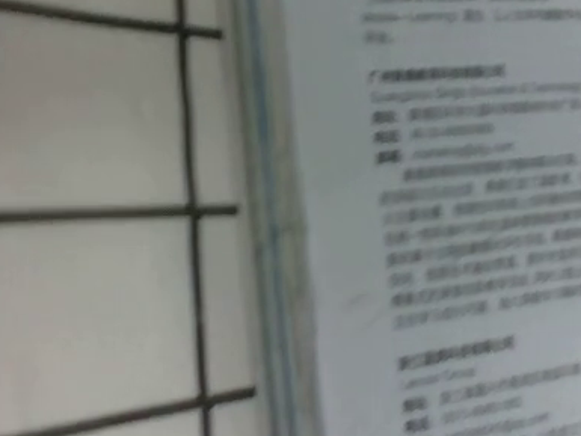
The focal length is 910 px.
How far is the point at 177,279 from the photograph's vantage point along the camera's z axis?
220 millimetres

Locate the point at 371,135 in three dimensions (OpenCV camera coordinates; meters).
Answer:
(0.024, -0.024, 0.263)

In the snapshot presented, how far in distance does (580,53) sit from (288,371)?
0.563ft

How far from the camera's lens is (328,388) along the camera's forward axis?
0.746 feet

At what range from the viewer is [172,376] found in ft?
0.707

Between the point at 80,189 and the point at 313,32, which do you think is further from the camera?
the point at 313,32

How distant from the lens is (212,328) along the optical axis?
0.736ft

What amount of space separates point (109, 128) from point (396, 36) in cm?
10.3

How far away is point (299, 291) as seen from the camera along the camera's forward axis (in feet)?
0.763

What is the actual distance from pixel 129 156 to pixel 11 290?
0.043 m

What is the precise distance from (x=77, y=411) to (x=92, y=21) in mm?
91

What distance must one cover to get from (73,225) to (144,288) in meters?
0.022

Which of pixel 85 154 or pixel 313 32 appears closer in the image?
pixel 85 154

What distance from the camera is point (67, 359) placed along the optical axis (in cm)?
20.0

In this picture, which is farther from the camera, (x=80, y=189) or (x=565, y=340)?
(x=565, y=340)

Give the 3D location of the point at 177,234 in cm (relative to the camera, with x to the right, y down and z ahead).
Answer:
(-2.8, 0.4, 22.2)

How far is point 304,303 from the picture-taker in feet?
0.761

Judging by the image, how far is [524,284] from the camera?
0.286 m

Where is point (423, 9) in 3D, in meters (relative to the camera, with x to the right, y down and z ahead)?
(0.042, -0.066, 0.287)

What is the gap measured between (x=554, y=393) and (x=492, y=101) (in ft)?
0.312

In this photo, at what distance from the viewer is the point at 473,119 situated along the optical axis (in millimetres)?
290
